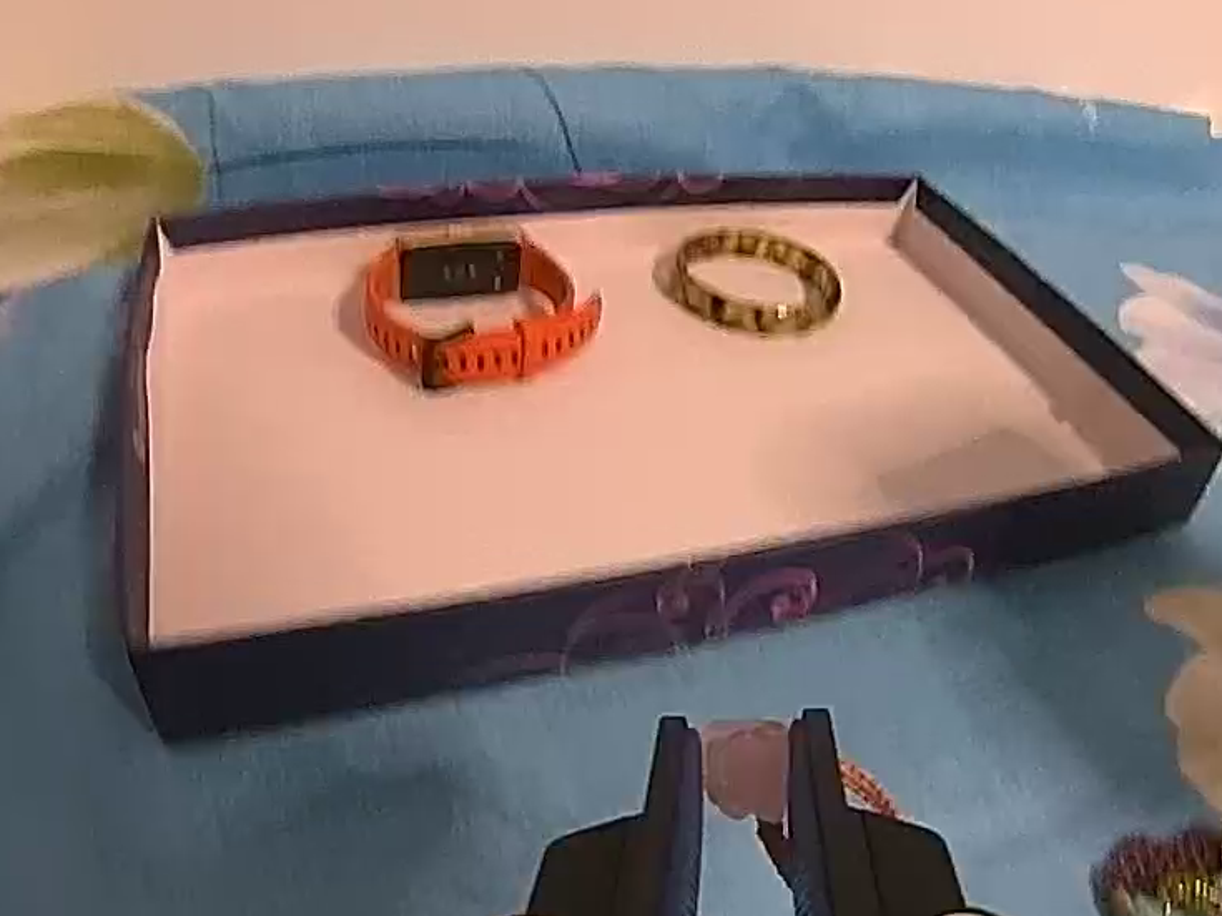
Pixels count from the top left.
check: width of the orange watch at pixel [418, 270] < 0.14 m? yes
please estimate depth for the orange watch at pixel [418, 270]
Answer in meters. Depth: 0.312 m.
